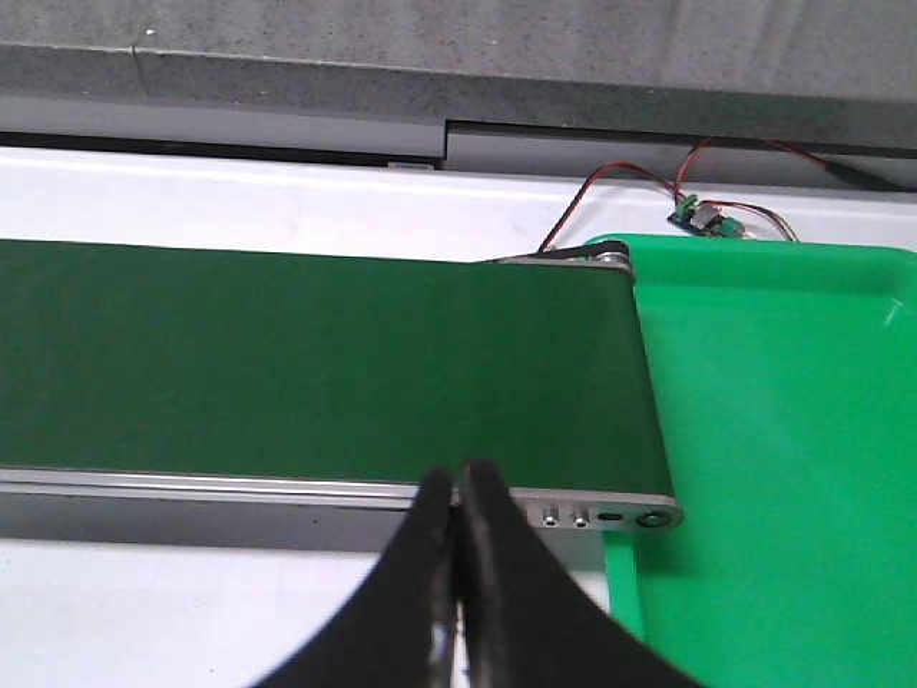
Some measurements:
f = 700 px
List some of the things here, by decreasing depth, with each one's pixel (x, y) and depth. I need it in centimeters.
black plastic part: [863, 179]; 58.4 cm
green mat: [785, 376]; 44.9 cm
black plastic part: [608, 245]; 42.7 cm
dark green metal panel: [112, 357]; 35.5 cm

